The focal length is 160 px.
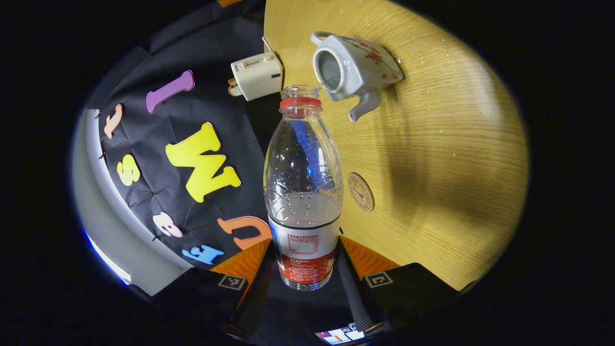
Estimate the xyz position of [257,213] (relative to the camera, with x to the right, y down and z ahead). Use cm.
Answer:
(-22.5, 19.3, 66.0)

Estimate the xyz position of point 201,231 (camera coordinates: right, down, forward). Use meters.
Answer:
(-0.586, 0.348, 0.652)

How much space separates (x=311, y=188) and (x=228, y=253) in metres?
0.956

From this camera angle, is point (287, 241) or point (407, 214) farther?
point (407, 214)

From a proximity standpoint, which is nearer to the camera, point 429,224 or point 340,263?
point 340,263

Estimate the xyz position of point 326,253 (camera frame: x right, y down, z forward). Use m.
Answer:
(0.015, 0.067, 0.105)

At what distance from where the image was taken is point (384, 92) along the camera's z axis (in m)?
0.143

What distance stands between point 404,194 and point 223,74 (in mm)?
766

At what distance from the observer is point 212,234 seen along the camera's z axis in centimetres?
66.9

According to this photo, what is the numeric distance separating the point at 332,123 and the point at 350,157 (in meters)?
0.097

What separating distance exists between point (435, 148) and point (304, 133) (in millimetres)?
136

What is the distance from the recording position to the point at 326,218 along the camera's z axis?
0.313 ft

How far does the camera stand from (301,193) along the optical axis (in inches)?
3.59

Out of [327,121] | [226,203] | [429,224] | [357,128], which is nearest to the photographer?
[429,224]

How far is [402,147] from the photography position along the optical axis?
164 mm

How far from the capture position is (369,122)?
20.8cm

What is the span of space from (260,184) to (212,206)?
0.905 feet

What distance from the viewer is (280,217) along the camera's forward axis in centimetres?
9.5

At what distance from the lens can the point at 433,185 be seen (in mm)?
133

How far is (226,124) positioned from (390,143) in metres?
0.565

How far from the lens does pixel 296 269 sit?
103mm

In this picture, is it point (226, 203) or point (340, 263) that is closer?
point (340, 263)

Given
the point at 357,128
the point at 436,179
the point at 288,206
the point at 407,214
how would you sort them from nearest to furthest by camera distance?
the point at 288,206
the point at 436,179
the point at 407,214
the point at 357,128
